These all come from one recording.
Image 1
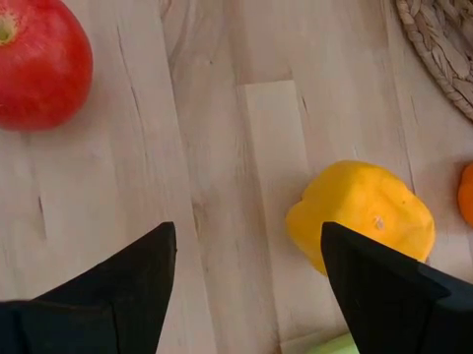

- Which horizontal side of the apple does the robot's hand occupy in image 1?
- right
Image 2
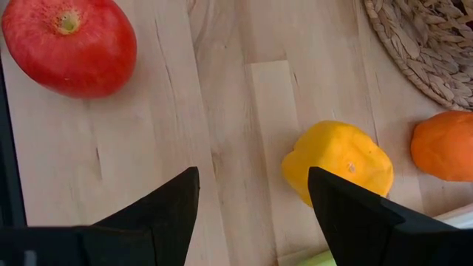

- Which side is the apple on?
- left
